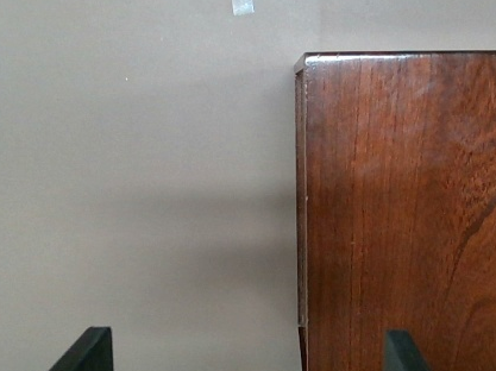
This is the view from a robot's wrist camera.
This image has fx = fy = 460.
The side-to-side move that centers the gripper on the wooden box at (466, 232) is 16.3 cm to the right.
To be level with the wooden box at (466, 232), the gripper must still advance 20.9 cm.
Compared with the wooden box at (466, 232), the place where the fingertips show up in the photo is lower.
